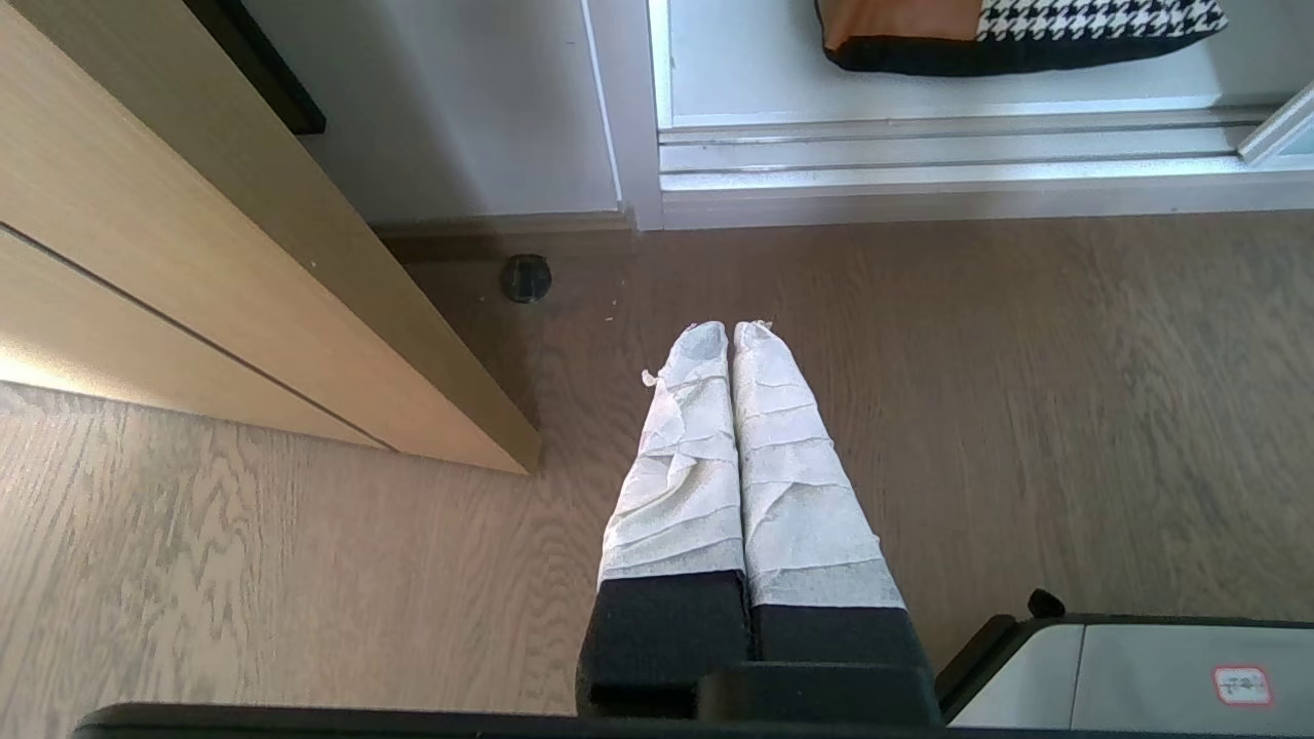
Prompt: Between the round black floor stop at (525, 277) and the cushion at (1016, 36), what's the distance?
(1) 0.285 meters
(2) 0.617 meters
Response: (2)

Prompt: How wide is the round black floor stop at (525, 277) where the fingers would close on it?
(1) 0.064 meters
(2) 0.104 meters
Response: (1)

Prompt: distance camera the cushion at (1016, 36)
(1) 1.202 meters
(2) 0.728 meters
Response: (2)

Prompt: Identify the one closer to the camera: the round black floor stop at (525, 277) or the wooden cabinet at (206, 266).
(1) the round black floor stop
(2) the wooden cabinet
Response: (2)

